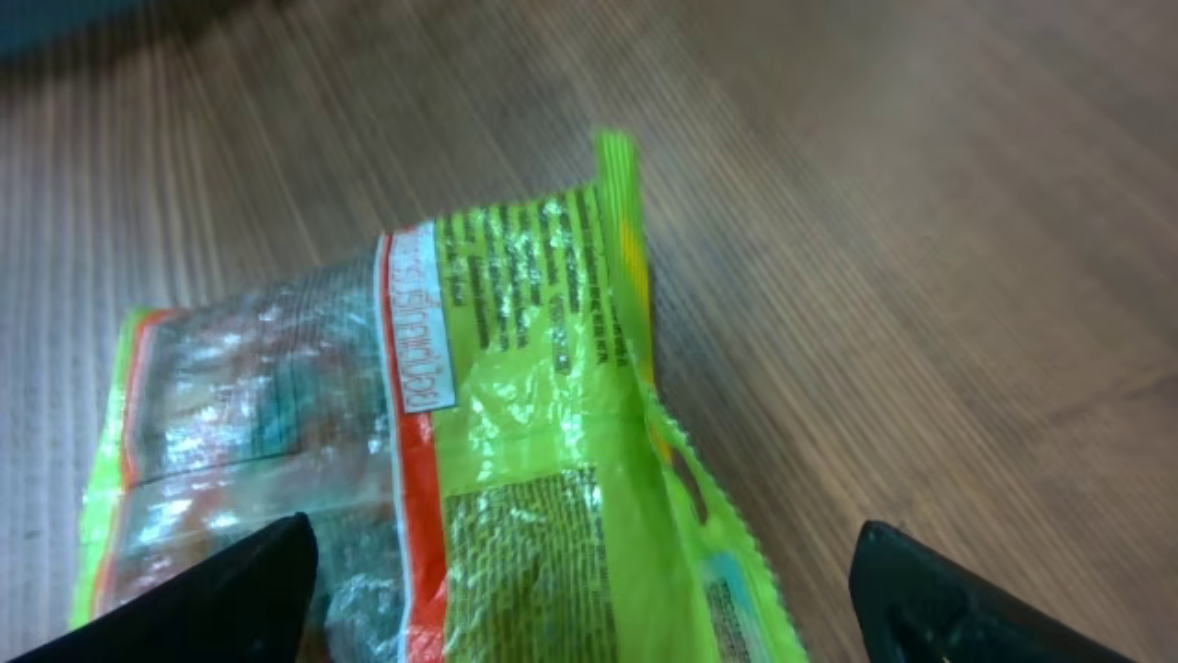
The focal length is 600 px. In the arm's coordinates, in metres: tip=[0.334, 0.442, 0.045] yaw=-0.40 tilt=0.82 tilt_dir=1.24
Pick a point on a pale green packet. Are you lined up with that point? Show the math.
Pale green packet: at (545, 525)
Spot straight below the gripper: (590, 553)
Gap right in the image: about -0.009 m
Gap up in the image: about 0.005 m
Image right, in the arm's axes = (cos(yaw), sin(yaw)) = (cos(-0.40), sin(-0.40)) = (0.921, -0.389)
Image up, in the arm's axes = (-sin(yaw), cos(yaw)) = (0.389, 0.921)
Move = gap right * image right + gap up * image up = -0.009 * (0.921, -0.389) + 0.005 * (0.389, 0.921) = (-0.006, 0.008) m
Goal = tip + move = (0.334, 0.442) + (-0.006, 0.008) = (0.328, 0.450) m
Distance to move = sqrt((-0.006)^2 + 0.008^2) = 0.010 m
Lined up (within 0.02 m)? 0.010 < 0.02, so yes
